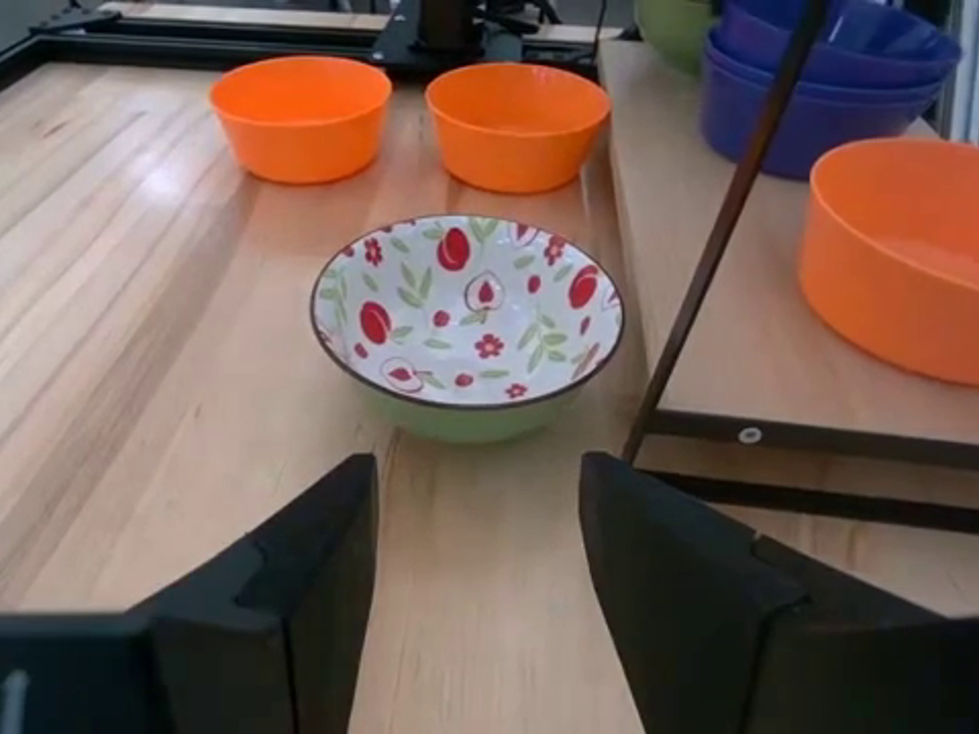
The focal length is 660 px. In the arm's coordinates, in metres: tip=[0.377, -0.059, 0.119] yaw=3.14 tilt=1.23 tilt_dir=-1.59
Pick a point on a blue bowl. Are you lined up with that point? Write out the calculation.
Blue bowl: pixel (863, 33)
Going straight down, the gripper lands: below the image
Gap right in the image ≈ 0.238 m
Gap up in the image ≈ 0.332 m
Image right, in the arm's axes = (cos(yaw), sin(yaw)) = (cos(3.14), sin(3.14)) = (-1.000, 0.002)
Image up, in the arm's axes = (-sin(yaw), cos(yaw)) = (-0.002, -1.000)
Move = gap right * image right + gap up * image up = 0.238 * (-1.000, 0.002) + 0.332 * (-0.002, -1.000) = (-0.239, -0.332) m
Target = tip + move = (0.377, -0.059) + (-0.239, -0.332) = (0.138, -0.391) m
Distance to move = sqrt((-0.239)^2 + (-0.332)^2) = 0.409 m
Lined up (within 0.02 m)? 0.409 >= 0.02, so no
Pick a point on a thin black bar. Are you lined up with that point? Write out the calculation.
Thin black bar: pixel (929, 516)
Going straight down, the gripper lands: below the image
Gap right in the image ≈ 0.190 m
Gap up in the image ≈ 0.087 m
Image right, in the arm's axes = (cos(yaw), sin(yaw)) = (cos(3.14), sin(3.14)) = (-1.000, 0.002)
Image up, in the arm's axes = (-sin(yaw), cos(yaw)) = (-0.002, -1.000)
Move = gap right * image right + gap up * image up = 0.190 * (-1.000, 0.002) + 0.087 * (-0.002, -1.000) = (-0.190, -0.087) m
Target = tip + move = (0.377, -0.059) + (-0.190, -0.087) = (0.187, -0.146) m
Distance to move = sqrt((-0.190)^2 + (-0.087)^2) = 0.209 m
Lined up (within 0.02 m)? 0.209 >= 0.02, so no
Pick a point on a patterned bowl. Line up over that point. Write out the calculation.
Patterned bowl: pixel (466, 306)
Going straight down, the gripper lands: below the image
Gap right in the image ≈ 0.014 m
Gap up in the image ≈ 0.187 m
Image right, in the arm's axes = (cos(yaw), sin(yaw)) = (cos(3.14), sin(3.14)) = (-1.000, 0.002)
Image up, in the arm's axes = (-sin(yaw), cos(yaw)) = (-0.002, -1.000)
Move = gap right * image right + gap up * image up = 0.014 * (-1.000, 0.002) + 0.187 * (-0.002, -1.000) = (-0.014, -0.187) m
Target = tip + move = (0.377, -0.059) + (-0.014, -0.187) = (0.363, -0.246) m
Distance to move = sqrt((-0.014)^2 + (-0.187)^2) = 0.188 m
Lined up before the move (within 0.02 m)? 0.188 >= 0.02, so no
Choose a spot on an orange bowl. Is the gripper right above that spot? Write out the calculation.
Orange bowl: pixel (521, 113)
Going straight down, the gripper lands: below the image
Gap right in the image ≈ 0.063 m
Gap up in the image ≈ 0.411 m
Image right, in the arm's axes = (cos(yaw), sin(yaw)) = (cos(3.14), sin(3.14)) = (-1.000, 0.002)
Image up, in the arm's axes = (-sin(yaw), cos(yaw)) = (-0.002, -1.000)
Move = gap right * image right + gap up * image up = 0.063 * (-1.000, 0.002) + 0.411 * (-0.002, -1.000) = (-0.064, -0.411) m
Target = tip + move = (0.377, -0.059) + (-0.064, -0.411) = (0.313, -0.470) m
Distance to move = sqrt((-0.064)^2 + (-0.411)^2) = 0.416 m
Lined up (within 0.02 m)? 0.416 >= 0.02, so no
